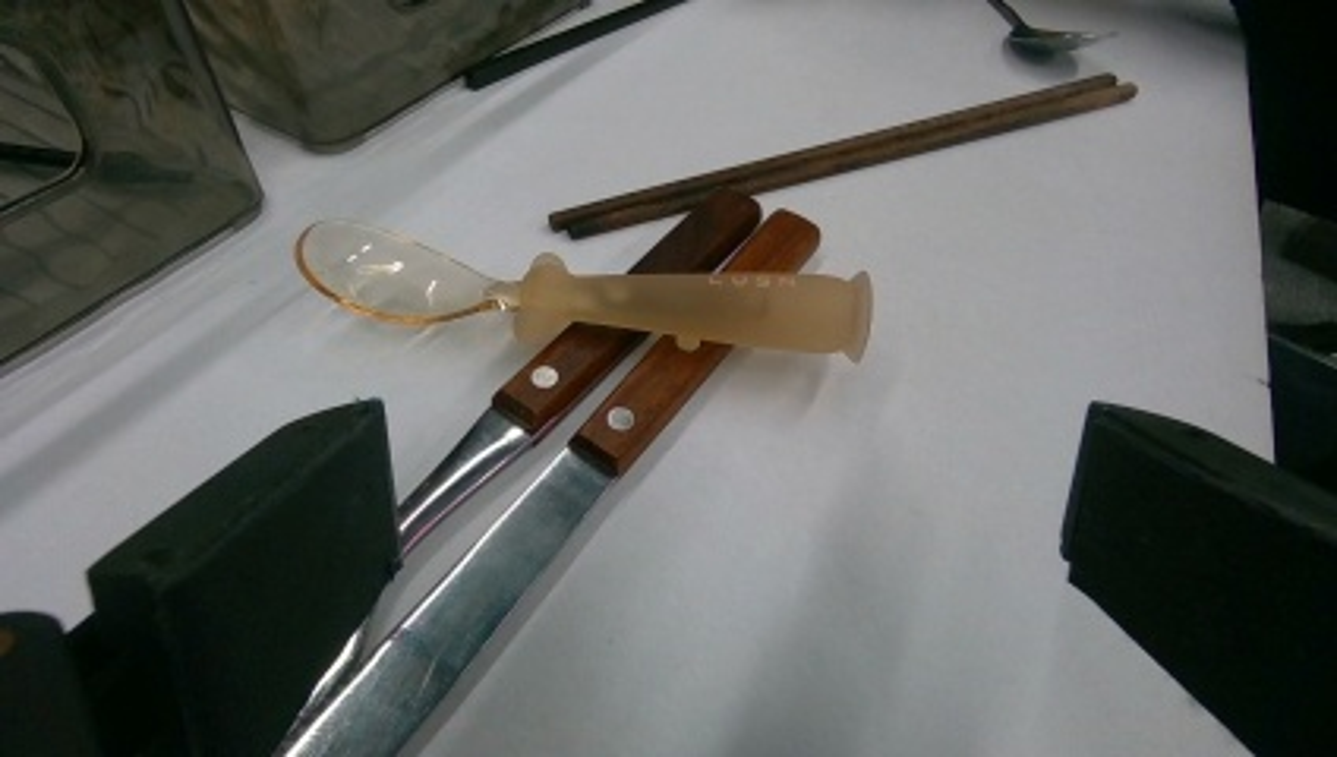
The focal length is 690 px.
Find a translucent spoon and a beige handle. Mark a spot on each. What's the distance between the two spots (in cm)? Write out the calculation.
Translucent spoon: pixel (383, 275), depth ≈ 15.8 cm
Beige handle: pixel (777, 310), depth ≈ 14.9 cm
Offset in the image plane ≈ 9.0 cm
Depth offset = 15.8 − 14.9 = 0.9 cm
Total distance = √(offset in the image plane² + depth offset²) = √(9.0² + 0.9²) = 9.0 cm
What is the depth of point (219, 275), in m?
0.173
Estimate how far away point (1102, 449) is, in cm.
7.7
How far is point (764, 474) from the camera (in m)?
0.151
